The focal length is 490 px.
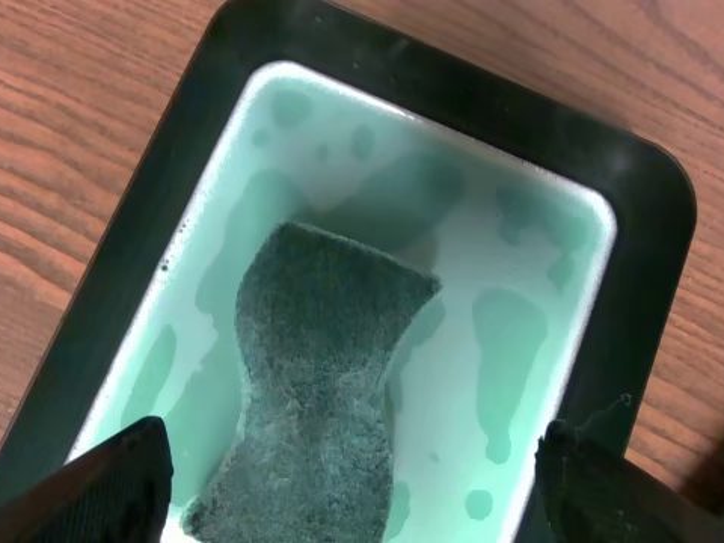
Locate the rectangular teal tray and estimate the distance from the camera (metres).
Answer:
(653,196), 0.218 metres

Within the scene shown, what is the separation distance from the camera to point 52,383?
0.187 metres

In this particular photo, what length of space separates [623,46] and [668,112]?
0.037 m

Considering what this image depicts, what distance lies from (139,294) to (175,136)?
66mm

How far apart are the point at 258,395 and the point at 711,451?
19.4 cm

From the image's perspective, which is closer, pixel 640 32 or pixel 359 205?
pixel 359 205

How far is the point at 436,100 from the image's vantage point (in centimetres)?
21.2

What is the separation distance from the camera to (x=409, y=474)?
0.638 feet

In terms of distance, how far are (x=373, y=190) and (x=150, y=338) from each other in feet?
0.353

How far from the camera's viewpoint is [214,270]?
0.643 ft

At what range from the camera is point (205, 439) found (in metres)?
0.188

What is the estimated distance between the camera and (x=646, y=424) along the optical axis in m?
0.209

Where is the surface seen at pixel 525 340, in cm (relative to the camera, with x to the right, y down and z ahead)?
(6.8, 2.9, 20.5)

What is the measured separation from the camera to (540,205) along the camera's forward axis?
212 millimetres

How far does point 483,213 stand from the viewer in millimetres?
209

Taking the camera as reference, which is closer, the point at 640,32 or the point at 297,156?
the point at 297,156

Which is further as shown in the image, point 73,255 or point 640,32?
point 640,32

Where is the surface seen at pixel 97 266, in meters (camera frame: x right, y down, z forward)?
(-0.106, -0.002, 0.193)

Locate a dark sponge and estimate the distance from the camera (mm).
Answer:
(314, 376), 165 mm
